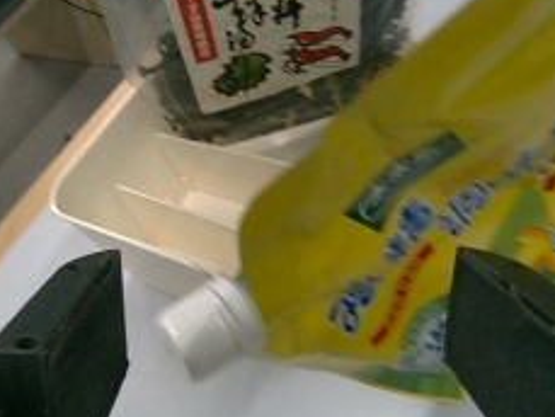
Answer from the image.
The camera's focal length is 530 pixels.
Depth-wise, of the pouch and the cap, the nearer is the cap.
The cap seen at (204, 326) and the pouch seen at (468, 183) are 9.0 cm apart.
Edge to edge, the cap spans 2.2 cm.
